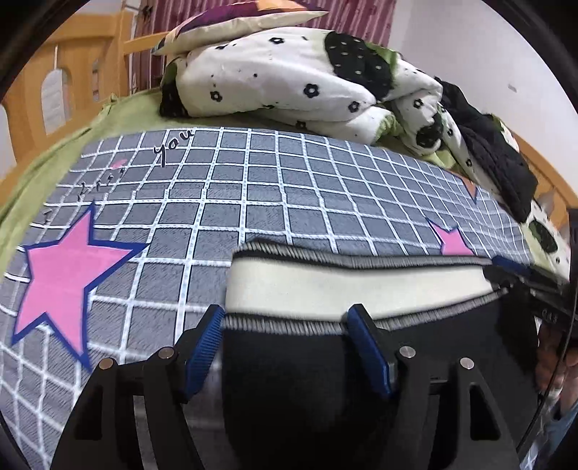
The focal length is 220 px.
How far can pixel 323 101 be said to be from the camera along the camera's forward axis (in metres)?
0.316

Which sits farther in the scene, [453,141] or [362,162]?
[453,141]

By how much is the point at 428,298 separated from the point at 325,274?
8.4 centimetres

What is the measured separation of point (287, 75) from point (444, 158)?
0.545 meters

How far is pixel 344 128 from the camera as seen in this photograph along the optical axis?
37.3 cm

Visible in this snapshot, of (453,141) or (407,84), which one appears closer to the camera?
(407,84)

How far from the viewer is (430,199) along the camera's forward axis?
31.5cm

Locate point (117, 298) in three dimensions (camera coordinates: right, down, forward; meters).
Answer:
(-0.128, 0.036, 0.132)

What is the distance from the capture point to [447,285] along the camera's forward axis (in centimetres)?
14.7

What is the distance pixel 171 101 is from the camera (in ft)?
1.162

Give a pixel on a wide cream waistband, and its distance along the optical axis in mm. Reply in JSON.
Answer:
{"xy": [354, 285], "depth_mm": 128}

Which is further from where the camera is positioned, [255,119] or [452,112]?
[452,112]

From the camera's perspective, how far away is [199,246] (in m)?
0.177

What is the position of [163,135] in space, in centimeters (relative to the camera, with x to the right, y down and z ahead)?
(-18.5, -17.6, 26.9)

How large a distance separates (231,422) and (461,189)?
22.82 inches

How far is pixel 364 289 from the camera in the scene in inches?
5.03

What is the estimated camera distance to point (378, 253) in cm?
21.0

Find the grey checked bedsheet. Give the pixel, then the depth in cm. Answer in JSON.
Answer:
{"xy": [252, 188], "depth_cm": 23.9}

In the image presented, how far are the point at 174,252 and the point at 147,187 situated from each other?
0.111 m
